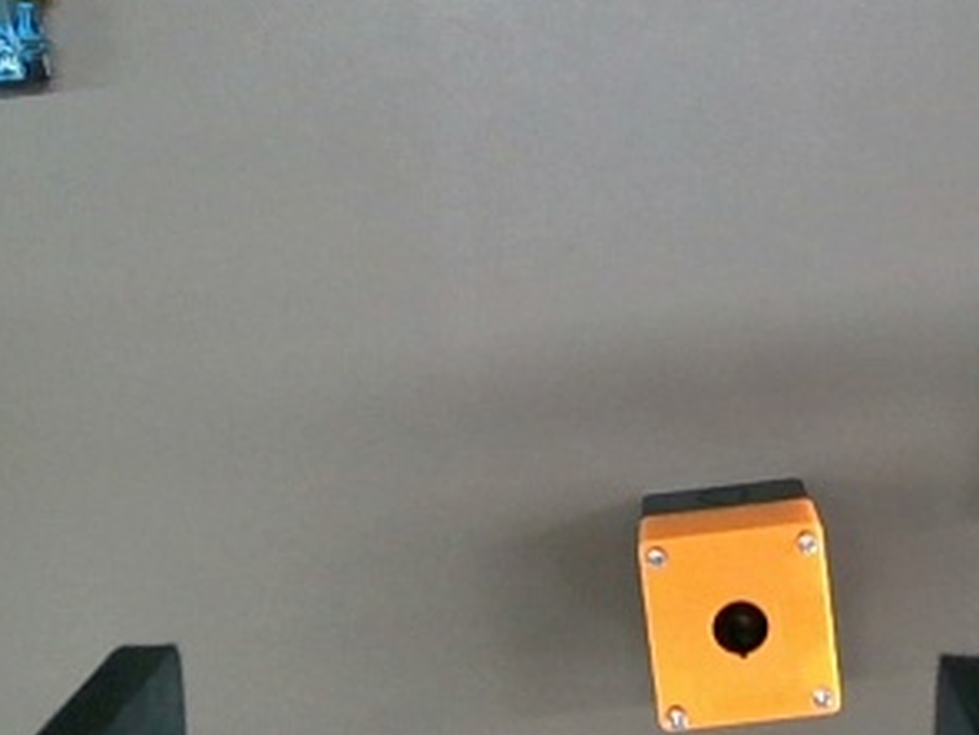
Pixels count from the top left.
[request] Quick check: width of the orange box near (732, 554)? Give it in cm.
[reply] roughly 7.1 cm
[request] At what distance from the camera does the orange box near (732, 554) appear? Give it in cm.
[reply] I'd say 49.9 cm.
